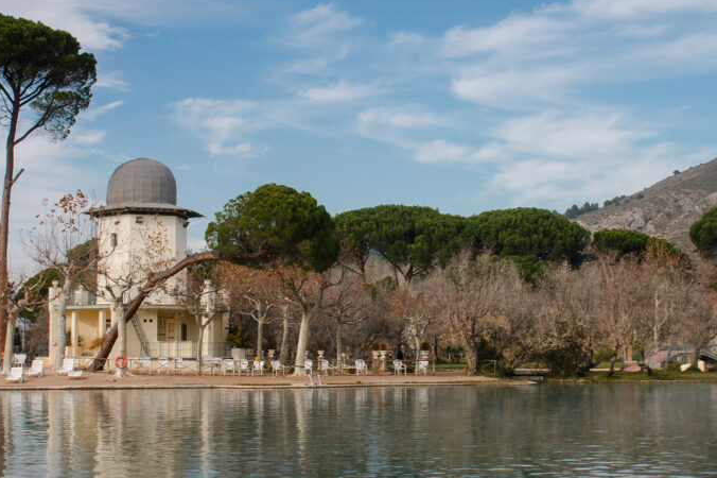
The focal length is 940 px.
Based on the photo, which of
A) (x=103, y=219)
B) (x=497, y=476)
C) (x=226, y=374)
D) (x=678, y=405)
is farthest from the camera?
(x=103, y=219)

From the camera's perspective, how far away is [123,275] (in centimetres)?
4626

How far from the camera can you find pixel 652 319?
50385 millimetres

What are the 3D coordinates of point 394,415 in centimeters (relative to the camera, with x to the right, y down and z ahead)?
(90, 448, 2402)

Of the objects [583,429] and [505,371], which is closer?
[583,429]

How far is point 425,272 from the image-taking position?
67407 mm

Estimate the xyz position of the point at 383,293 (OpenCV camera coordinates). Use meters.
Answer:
(1.45, 3.20, 55.18)

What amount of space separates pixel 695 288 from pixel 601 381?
56.4ft

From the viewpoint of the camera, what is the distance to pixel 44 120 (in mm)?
45803

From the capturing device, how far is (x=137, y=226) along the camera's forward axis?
164ft

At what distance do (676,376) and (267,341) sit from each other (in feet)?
76.8

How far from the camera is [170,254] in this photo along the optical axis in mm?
50128

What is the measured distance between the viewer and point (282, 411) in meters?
25.3

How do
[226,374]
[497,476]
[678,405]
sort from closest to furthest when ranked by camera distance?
[497,476], [678,405], [226,374]

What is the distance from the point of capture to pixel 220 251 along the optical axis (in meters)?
45.8

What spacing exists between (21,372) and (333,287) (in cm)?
1828

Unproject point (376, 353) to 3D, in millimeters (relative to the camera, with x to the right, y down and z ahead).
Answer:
(889, 5856, 48476)

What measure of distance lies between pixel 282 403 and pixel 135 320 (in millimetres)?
21531

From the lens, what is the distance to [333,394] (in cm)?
3266

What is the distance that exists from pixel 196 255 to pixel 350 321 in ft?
28.9

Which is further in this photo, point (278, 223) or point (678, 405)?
point (278, 223)

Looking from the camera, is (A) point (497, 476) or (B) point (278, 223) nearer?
(A) point (497, 476)

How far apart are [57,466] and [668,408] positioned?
1802cm
